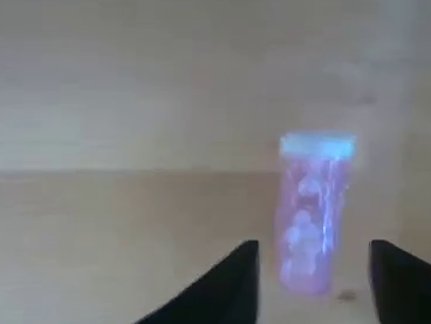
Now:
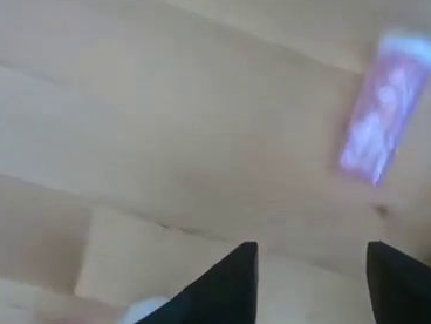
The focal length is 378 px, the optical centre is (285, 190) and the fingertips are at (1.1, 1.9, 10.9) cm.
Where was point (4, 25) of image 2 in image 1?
out of view
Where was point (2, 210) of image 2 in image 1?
out of view
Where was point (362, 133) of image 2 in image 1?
[294, 237]
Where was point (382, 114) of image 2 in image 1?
[311, 207]
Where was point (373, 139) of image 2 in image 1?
[307, 239]
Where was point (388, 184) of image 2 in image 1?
[343, 268]
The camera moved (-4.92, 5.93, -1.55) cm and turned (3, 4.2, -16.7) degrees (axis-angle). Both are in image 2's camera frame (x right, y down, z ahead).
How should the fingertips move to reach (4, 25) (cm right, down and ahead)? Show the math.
Same point in image 1: out of view, so can't triangulate
Depth by eye ~ 15.9 cm
Right of the camera ~ -12.0 cm
Down from the camera ~ -7.0 cm
Offset = (right, down, depth) - fingertips = (-12.0, -7.0, 15.9) - (1.1, 1.9, 10.9) = (-13.1, -8.9, 5.0) cm
Would the fingertips close on that exact spot? no
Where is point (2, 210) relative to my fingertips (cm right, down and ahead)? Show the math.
Same point in image 1: out of view, so can't triangulate
Depth by eye ~ 17.1 cm
Right of the camera ~ -13.0 cm
Down from the camera ~ 0.9 cm
Offset = (right, down, depth) - fingertips = (-13.0, 0.9, 17.1) - (1.1, 1.9, 10.9) = (-14.1, -1.0, 6.2) cm
Would the fingertips close on that exact spot? no
